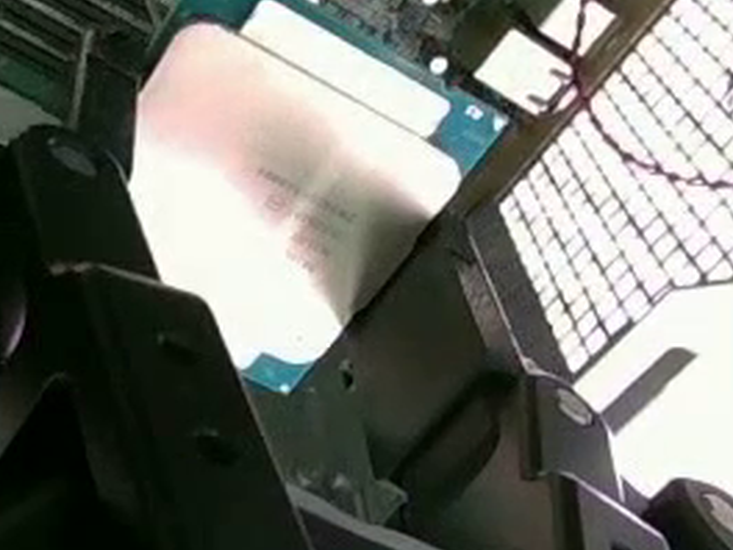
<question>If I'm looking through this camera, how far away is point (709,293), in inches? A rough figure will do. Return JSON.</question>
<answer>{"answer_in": 8}</answer>
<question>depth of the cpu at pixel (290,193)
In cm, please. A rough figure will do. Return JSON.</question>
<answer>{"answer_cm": 15}</answer>
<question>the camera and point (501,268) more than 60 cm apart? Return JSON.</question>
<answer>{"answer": false}</answer>
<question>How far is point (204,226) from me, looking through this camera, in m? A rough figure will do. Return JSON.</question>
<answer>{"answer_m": 0.15}</answer>
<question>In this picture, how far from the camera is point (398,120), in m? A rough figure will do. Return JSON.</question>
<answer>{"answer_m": 0.15}</answer>
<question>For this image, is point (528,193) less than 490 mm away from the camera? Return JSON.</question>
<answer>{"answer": true}</answer>
